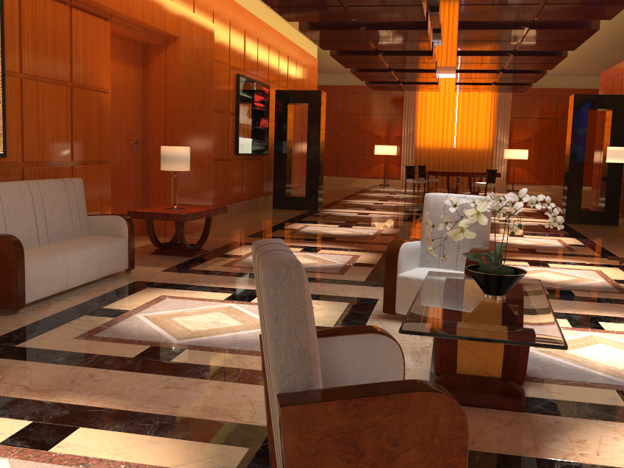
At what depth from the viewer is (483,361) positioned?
3.38 m

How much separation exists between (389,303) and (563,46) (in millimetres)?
8668

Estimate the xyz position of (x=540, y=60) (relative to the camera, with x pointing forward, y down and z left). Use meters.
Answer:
(13.47, -3.63, -4.78)

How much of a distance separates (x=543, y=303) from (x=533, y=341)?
2.63ft

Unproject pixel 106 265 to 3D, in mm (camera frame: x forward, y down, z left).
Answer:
(6002, 288, 1883)

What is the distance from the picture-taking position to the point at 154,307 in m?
5.20

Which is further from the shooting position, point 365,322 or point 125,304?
point 125,304

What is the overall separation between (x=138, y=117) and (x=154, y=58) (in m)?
0.83

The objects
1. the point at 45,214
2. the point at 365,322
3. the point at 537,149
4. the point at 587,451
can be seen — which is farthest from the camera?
the point at 537,149

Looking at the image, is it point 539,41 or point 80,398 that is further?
point 539,41

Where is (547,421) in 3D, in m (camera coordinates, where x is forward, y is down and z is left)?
(3.19, 0.92, -1.15)

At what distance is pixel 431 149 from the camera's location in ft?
79.6

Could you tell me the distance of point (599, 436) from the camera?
304 centimetres

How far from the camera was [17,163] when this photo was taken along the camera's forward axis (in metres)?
5.96

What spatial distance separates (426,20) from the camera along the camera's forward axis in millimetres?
10512

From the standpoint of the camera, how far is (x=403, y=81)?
59.9ft

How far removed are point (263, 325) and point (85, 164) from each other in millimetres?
5488

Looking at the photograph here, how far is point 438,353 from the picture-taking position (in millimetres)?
3427

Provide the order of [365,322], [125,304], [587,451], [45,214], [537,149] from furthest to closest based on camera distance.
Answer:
[537,149]
[45,214]
[125,304]
[365,322]
[587,451]

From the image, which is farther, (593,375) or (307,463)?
(593,375)

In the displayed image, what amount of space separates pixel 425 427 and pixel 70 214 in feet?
16.5

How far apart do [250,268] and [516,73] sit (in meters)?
11.3

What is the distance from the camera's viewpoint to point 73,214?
619 centimetres
